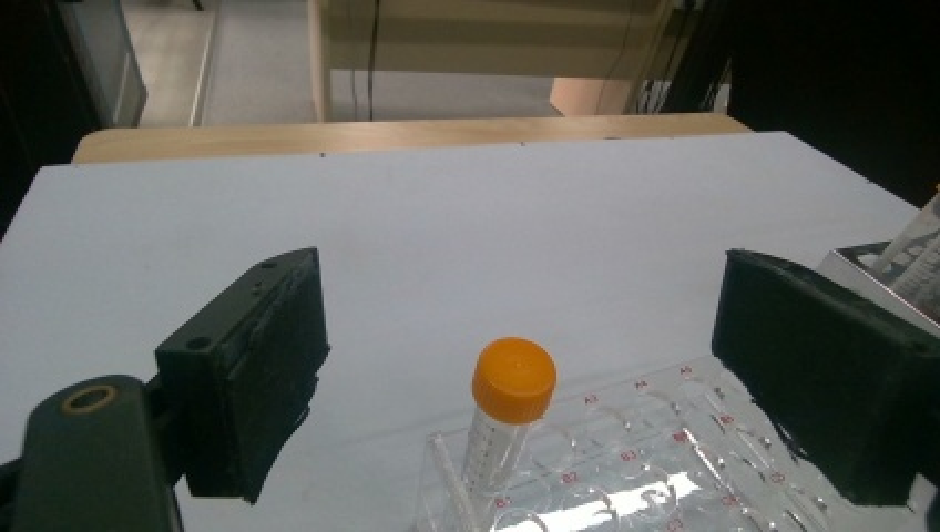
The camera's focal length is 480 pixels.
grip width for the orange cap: 0.019 meters
